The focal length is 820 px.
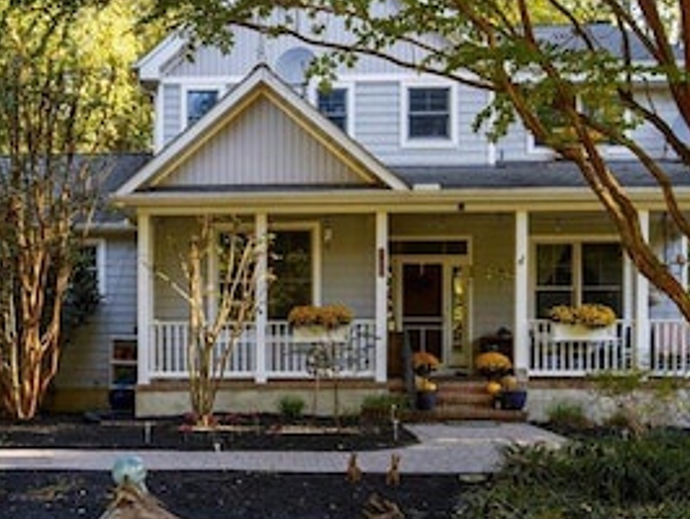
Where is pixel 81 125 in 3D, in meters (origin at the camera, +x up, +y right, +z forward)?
(1.77, -3.50, 10.47)

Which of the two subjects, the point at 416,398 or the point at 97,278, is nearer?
the point at 416,398

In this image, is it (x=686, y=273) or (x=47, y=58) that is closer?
(x=47, y=58)

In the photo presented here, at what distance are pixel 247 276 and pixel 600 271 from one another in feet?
19.4

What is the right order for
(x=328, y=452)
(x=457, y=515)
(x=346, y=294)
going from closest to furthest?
(x=457, y=515), (x=328, y=452), (x=346, y=294)

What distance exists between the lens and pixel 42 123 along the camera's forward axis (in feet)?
32.3

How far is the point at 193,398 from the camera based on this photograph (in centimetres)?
1009

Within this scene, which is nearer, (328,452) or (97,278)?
(328,452)

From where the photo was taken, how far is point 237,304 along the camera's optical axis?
1013 centimetres

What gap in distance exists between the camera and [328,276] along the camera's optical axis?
502 inches

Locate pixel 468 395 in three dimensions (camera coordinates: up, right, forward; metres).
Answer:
(-1.85, 1.64, 11.69)

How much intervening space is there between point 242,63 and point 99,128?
3615 millimetres

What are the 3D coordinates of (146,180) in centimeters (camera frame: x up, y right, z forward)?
(112, -282, 1127)

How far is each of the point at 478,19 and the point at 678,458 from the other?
139 inches

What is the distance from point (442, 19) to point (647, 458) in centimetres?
360

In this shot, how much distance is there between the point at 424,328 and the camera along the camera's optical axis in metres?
13.7

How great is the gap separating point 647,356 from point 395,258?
396 centimetres

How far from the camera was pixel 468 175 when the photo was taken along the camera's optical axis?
517 inches

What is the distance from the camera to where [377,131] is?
45.7 feet

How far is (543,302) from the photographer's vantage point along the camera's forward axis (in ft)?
44.5

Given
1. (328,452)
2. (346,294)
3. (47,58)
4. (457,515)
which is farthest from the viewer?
(346,294)

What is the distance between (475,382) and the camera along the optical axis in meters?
11.9

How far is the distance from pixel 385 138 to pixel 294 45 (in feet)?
7.25
